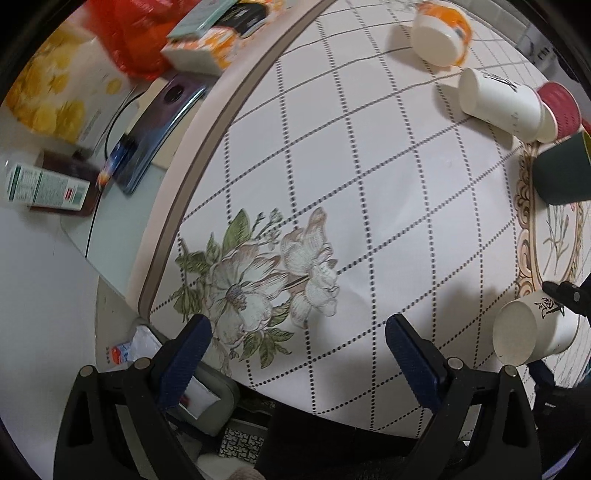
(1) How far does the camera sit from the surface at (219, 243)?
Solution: around 19.4 cm
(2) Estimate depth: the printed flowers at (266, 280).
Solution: around 18.9 cm
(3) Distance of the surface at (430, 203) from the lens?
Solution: around 17.0 cm
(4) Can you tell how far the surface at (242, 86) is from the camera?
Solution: around 19.0 cm
